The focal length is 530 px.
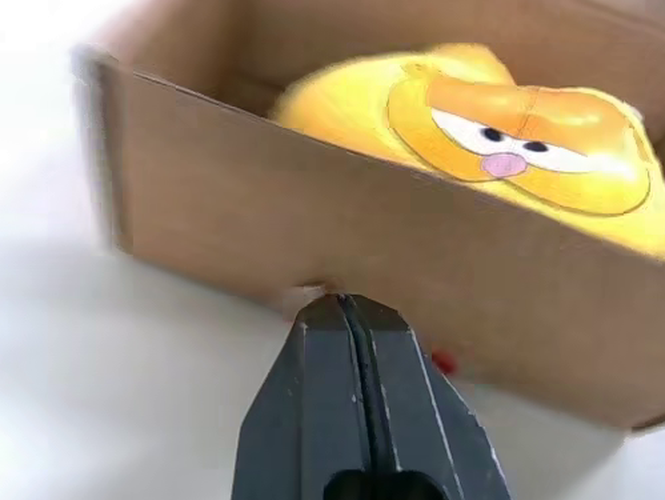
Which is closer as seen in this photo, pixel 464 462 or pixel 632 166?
pixel 464 462

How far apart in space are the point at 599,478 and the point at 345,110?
0.407 ft

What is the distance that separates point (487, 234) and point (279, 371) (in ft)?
0.171

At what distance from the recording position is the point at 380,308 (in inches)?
3.28

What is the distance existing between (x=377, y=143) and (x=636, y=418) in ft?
0.339

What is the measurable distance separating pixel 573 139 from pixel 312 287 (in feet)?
0.263

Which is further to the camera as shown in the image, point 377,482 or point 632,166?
point 632,166

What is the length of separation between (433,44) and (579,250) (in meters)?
0.116

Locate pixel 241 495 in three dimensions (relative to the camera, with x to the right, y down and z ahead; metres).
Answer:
(-0.010, 0.027, 0.055)

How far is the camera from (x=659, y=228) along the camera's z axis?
13.7 cm

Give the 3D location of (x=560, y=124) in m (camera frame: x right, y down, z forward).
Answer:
(0.061, -0.034, 0.146)

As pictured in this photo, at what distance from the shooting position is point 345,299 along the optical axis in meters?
0.086

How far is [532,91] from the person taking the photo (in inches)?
6.12

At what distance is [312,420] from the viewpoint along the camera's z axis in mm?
59

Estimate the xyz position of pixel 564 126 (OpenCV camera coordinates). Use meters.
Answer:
(0.062, -0.033, 0.146)

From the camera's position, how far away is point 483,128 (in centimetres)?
14.3

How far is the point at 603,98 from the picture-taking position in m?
0.157

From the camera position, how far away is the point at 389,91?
146 millimetres

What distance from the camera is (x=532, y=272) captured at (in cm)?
10.9

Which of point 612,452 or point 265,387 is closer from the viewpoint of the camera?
point 265,387

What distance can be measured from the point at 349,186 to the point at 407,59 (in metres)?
0.076
